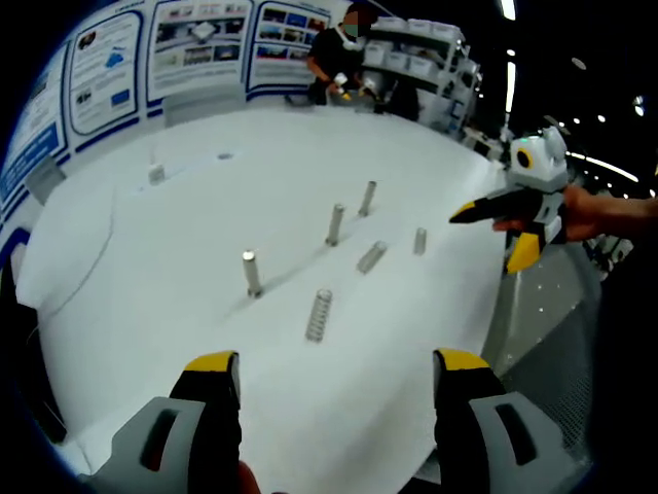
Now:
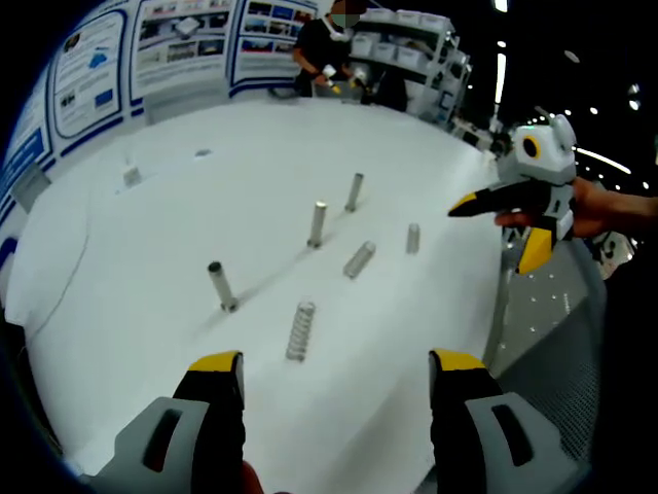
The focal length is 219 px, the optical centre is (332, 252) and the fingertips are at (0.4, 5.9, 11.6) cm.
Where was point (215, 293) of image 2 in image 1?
[244, 278]
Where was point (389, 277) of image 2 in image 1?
[397, 274]
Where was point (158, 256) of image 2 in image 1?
[186, 247]
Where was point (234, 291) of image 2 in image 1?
[261, 279]
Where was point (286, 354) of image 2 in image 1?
[305, 335]
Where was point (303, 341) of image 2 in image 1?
[321, 325]
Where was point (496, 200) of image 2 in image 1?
[493, 207]
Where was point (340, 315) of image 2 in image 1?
[354, 304]
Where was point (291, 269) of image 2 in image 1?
[311, 262]
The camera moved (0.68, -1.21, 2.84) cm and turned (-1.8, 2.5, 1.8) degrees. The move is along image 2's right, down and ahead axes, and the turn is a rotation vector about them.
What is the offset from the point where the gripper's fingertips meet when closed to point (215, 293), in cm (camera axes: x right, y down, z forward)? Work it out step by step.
Match in image 1: (244, 278)
Lens distortion: too large to triangulate
Estimated depth ≈ 18.7 cm
Right of the camera ≈ -11.3 cm
Down from the camera ≈ 4.0 cm
From the fingertips = (right, down, depth) - fingertips = (-11.3, 4.0, 18.7) - (0.4, 5.9, 11.6) = (-11.7, -1.9, 7.1) cm
Between the fingers? no
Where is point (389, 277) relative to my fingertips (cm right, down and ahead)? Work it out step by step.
Match in image 1: (397, 274)
Lens distortion: small
With the camera's turn undone = (397, 274) rotated by (1.8, -2.5, -1.8) degrees = (387, 265)
Parallax in y = 265 - 277 = -12 px
Pixels from centre = 265 - 252 = 13 px
Depth = (focal length · move down - pixels from centre · move ahead) / parallax = (219 · (-1.21) - 13 · 2.84) / (-12) = (-264.99 - 36.92) / (-12) = -301.91 / (-12) = 25.2 cm
Right of the camera ≈ 6.7 cm
Down from the camera ≈ 3.0 cm
From the fingertips = (right, down, depth) - fingertips = (6.7, 3.0, 25.2) - (0.4, 5.9, 11.6) = (6.3, -2.9, 13.6) cm
Between the fingers? no
